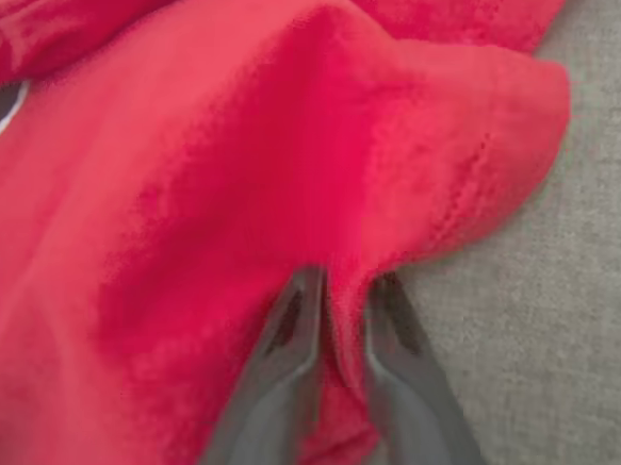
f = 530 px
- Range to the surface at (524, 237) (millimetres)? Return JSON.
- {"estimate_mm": 106}
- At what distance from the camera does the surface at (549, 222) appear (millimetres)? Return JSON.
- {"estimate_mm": 106}
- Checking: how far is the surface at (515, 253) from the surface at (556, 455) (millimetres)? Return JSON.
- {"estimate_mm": 39}
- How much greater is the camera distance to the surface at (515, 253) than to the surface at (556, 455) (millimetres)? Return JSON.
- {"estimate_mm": 20}
